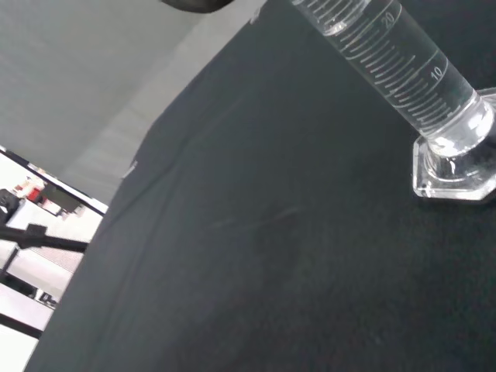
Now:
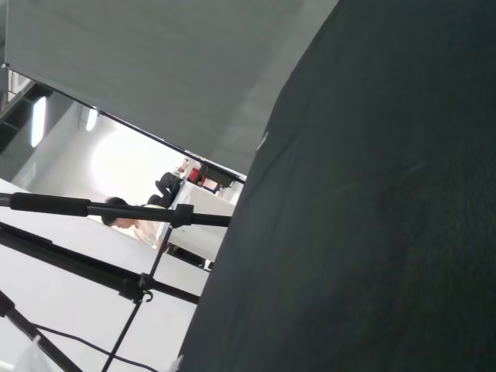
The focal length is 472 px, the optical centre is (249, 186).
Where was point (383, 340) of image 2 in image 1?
[252, 356]
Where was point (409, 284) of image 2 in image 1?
[277, 308]
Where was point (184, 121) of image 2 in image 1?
[36, 136]
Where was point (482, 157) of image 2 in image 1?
[340, 209]
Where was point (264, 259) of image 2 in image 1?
[129, 286]
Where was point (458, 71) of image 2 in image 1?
[324, 138]
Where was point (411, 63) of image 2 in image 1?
[285, 123]
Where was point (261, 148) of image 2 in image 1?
[128, 176]
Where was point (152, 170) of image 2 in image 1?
out of view
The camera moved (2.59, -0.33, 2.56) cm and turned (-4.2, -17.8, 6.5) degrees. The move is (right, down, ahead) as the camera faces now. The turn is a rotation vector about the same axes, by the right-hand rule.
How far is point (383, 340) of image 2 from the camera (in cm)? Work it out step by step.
Same point in image 1: (252, 356)
Lens distortion: small
With the camera's turn undone = (252, 356) rotated by (4.2, 17.8, -6.5) degrees = (420, 316)
Shift in x = 420 - 383 = 37 px
Pixels from centre = 420 - 249 = 171 px
Depth = (focal length · move right - pixels from centre · move ahead) / shift = (472 · 2.59 - 171 · 2.56) / 37 = (1222.48 - 437.76) / 37 = 784.72 / 37 = 21.2 cm
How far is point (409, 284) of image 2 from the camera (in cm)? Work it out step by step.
Same point in image 1: (277, 308)
Lens distortion: small
With the camera's turn undone = (277, 308) rotated by (4.2, 17.8, -6.5) degrees = (443, 266)
Shift in x = 443 - 409 = 34 px
Pixels from centre = 443 - 249 = 194 px
Depth = (focal length · move right - pixels from centre · move ahead) / shift = (472 · 2.59 - 194 · 2.56) / 34 = (1222.48 - 496.64) / 34 = 725.84 / 34 = 21.3 cm
